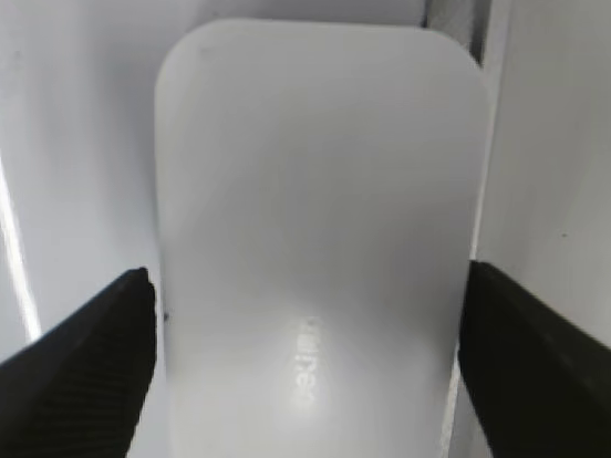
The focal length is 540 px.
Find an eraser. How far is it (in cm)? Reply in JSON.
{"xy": [314, 221], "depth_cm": 10.6}
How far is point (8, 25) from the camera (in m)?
0.135
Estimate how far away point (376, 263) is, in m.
0.110
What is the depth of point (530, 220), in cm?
15.0
